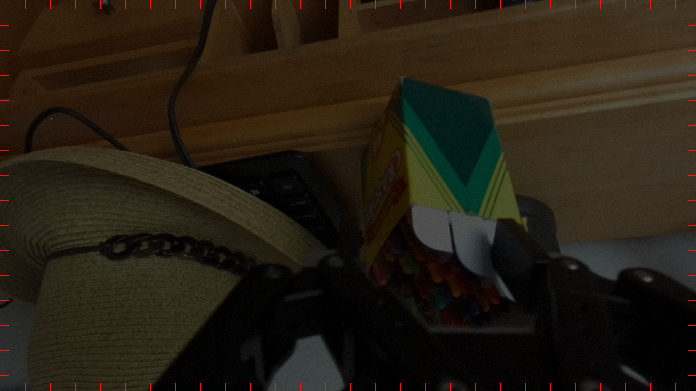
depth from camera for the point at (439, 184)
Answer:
around 17.1 centimetres
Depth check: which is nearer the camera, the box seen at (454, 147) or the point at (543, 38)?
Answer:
the box seen at (454, 147)
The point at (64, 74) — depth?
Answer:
around 42.5 centimetres
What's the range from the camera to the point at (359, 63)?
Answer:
around 26.4 centimetres
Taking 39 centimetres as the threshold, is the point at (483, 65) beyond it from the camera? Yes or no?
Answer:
no
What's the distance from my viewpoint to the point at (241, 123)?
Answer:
around 27.9 centimetres
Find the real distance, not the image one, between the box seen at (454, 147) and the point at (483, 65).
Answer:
around 10.6 centimetres
